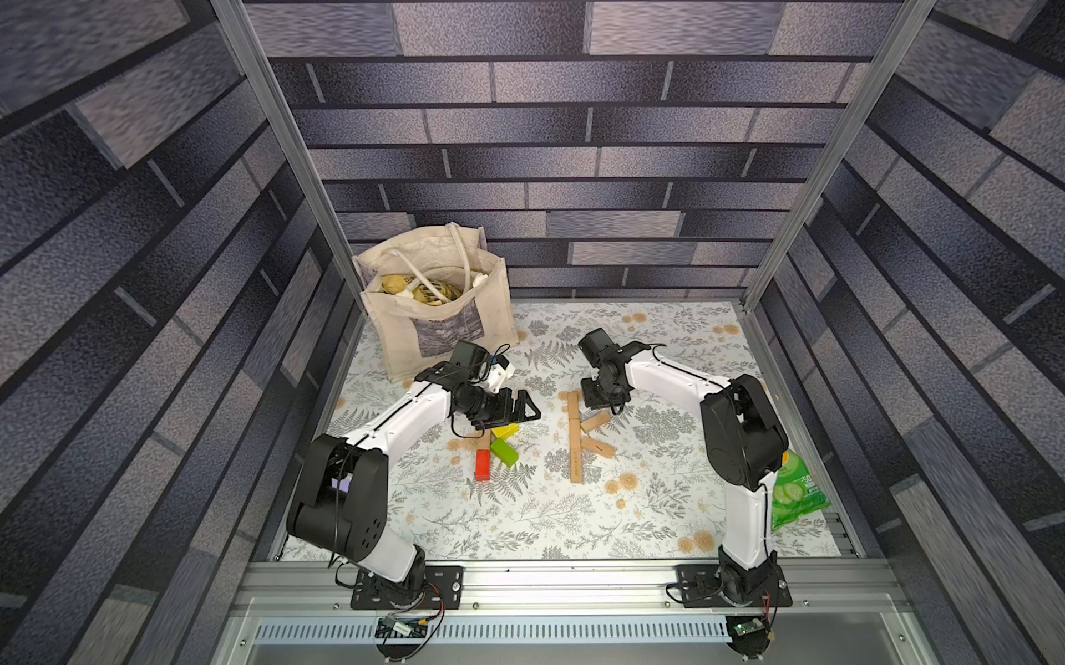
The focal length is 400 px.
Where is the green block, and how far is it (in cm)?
(502, 449), 92.0 cm
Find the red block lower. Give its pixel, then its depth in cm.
(483, 469), 88.5 cm
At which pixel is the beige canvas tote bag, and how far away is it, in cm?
(430, 292), 91.5 cm
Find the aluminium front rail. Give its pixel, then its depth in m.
(563, 596), 0.767 m
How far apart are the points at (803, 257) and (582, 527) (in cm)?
86.3
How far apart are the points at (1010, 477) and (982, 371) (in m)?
0.153
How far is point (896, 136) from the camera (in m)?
0.761
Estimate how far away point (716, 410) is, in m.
0.528
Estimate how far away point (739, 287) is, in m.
1.247
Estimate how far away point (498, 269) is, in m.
0.920
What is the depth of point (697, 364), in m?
1.093
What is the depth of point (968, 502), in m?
0.634
